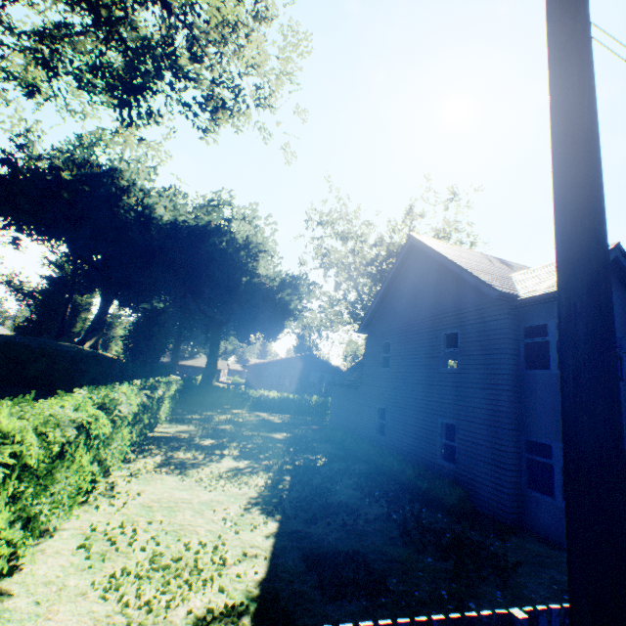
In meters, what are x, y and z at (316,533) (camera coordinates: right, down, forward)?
(0.08, 5.05, 7.17)

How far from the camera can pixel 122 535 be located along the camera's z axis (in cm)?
609

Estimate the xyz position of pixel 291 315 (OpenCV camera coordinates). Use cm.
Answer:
(-268, 31, 3988)

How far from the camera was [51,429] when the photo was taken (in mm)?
4785

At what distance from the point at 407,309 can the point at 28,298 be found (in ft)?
255

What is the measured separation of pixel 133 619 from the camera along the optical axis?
4.14m

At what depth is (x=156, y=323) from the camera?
29500 mm

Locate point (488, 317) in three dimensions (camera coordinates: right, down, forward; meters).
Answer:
(6.21, 0.16, 11.06)

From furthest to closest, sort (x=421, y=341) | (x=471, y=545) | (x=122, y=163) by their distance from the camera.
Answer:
(x=122, y=163) > (x=421, y=341) > (x=471, y=545)

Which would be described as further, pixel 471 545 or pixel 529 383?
pixel 529 383

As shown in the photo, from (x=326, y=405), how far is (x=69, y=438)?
2847 cm

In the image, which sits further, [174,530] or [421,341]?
[421,341]

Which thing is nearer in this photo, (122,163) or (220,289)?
(220,289)

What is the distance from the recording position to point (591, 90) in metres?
1.64

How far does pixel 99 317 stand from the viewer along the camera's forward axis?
4459 cm

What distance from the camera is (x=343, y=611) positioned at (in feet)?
15.8

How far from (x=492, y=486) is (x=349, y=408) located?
36.7ft

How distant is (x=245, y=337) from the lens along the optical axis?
43125 mm

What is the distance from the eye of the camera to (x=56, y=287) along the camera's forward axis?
221 ft

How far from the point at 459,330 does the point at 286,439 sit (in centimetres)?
1109

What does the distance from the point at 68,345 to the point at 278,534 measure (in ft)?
146

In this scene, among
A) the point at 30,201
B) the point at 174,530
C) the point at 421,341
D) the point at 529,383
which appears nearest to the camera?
the point at 174,530

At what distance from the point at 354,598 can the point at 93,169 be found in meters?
46.9
